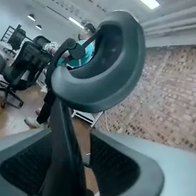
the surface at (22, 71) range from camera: 1.42 m.
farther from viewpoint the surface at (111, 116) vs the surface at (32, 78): The surface at (111, 116).
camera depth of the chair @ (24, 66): 1.42 m.
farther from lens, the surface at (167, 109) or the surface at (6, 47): The surface at (6, 47).
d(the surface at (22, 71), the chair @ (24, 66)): 0.08 m.
